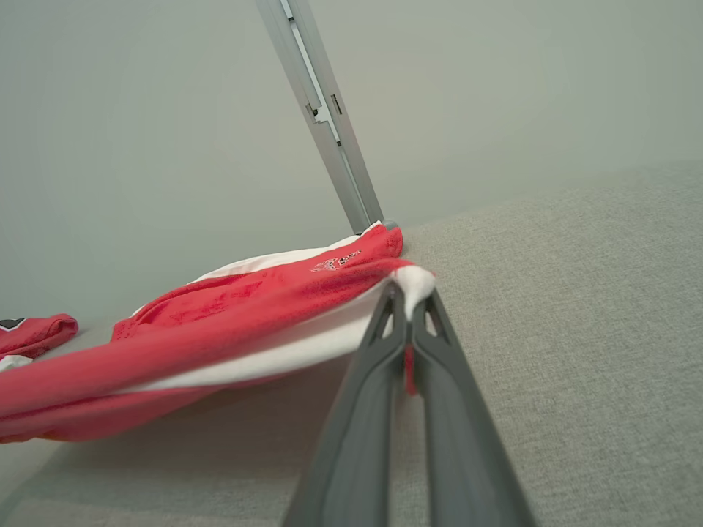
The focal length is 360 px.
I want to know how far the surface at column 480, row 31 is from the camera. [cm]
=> Approximately 56.9 centimeters
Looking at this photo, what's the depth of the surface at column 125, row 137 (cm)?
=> Approximately 72.2 centimeters
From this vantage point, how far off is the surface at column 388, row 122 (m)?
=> Approximately 0.662 meters
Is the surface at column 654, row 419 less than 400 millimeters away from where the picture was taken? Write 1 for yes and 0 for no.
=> 1
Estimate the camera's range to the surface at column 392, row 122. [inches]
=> Approximately 26.0 inches
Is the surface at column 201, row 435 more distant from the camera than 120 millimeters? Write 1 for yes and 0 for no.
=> 1
